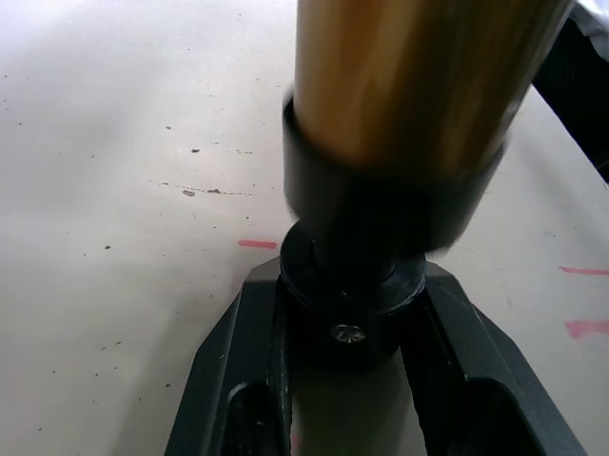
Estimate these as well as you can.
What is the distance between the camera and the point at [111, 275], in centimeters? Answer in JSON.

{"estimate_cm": 10.0}

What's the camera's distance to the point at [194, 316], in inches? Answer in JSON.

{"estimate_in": 3.7}

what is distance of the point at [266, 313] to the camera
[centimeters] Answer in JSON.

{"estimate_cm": 6.7}

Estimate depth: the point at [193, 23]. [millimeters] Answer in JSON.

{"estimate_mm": 207}

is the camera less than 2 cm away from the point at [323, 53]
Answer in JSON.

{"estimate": false}

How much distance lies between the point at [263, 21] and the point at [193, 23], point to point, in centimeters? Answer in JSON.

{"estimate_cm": 3.9}

